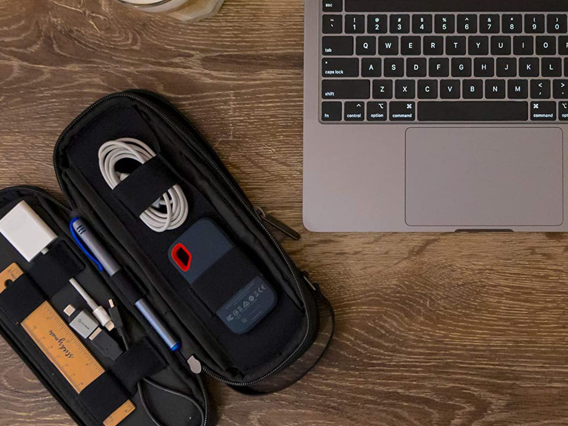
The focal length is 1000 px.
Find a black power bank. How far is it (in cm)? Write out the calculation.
Location: (222, 276)
Edge pixels: (185, 232), (259, 322)
Size in pixels = √((259 − 185)² + (322 − 232)²) = 117 px
Actual size ≈ 9.7 cm
Depth = focal length × actual size ÷ size in pixels = 1000 × 9.7 ÷ 117 = 82.9 cm
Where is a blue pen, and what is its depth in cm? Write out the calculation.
Location: (119, 278)
Edge pixels: (72, 219), (178, 348)
Size in pixels = √((178 − 72)² + (348 − 219)²) = 167 px
Actual size ≈ 14.2 cm
Depth = focal length × actual size ÷ size in pixels = 1000 × 14.2 ÷ 167 = 85.0 cm
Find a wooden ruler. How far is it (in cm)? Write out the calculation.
Location: (60, 346)
Edge pixels: (0, 273), (122, 419)
Size in pixels = √((122 − 0)² + (419 − 273)²) = 190 px
Actual size ≈ 16.3 cm
Depth = focal length × actual size ÷ size in pixels = 1000 × 16.3 ÷ 190 = 85.8 cm
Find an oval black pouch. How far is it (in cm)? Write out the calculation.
Location: (200, 310)
Edge pixels: (71, 122), (247, 392)
Size in pixels = √((247 − 71)² + (392 − 122)²) = 322 px
Actual size ≈ 27.4 cm
Depth = focal length × actual size ÷ size in pixels = 1000 × 27.4 ÷ 322 = 85.1 cm
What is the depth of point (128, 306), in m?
0.860
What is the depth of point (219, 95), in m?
0.867
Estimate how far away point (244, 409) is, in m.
0.859
